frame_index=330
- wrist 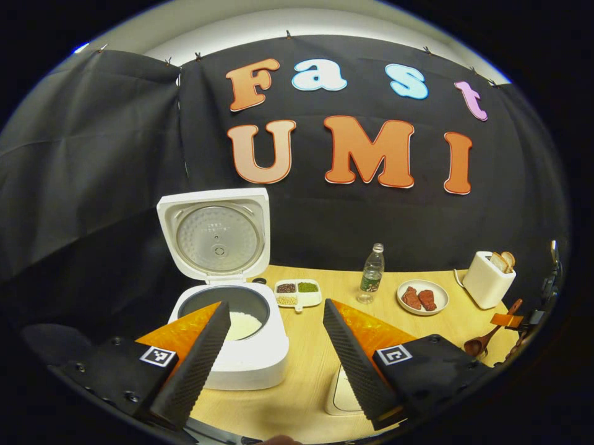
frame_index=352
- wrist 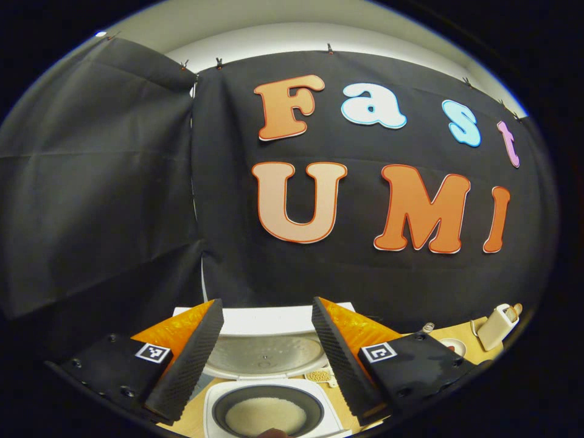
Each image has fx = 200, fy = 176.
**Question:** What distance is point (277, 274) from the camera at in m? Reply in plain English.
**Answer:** Point (277, 274) lies at roughly 0.73 m from the camera.

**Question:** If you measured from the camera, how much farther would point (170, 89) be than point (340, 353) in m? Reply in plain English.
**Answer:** Depth-wise, point (170, 89) exceeds point (340, 353) by 0.44 m.

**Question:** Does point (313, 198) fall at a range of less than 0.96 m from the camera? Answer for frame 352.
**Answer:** Yes.

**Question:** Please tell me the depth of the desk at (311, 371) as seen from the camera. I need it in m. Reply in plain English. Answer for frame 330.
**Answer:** The camera is separated from the desk at (311, 371) by 0.32 m.

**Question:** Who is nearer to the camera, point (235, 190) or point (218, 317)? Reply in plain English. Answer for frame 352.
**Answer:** Of point (235, 190) and point (218, 317), the lower depth value goes to point (218, 317).

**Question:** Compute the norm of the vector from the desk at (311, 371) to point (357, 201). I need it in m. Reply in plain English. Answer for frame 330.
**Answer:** Between the desk at (311, 371) and point (357, 201), the distance is 0.69 m.

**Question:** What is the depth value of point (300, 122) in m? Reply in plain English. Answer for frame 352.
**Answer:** The estimated depth of point (300, 122) from the camera is 0.61 m.

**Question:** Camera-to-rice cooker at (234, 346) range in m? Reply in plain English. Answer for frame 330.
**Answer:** From where the picture was taken, the rice cooker at (234, 346) is about 0.24 m away.

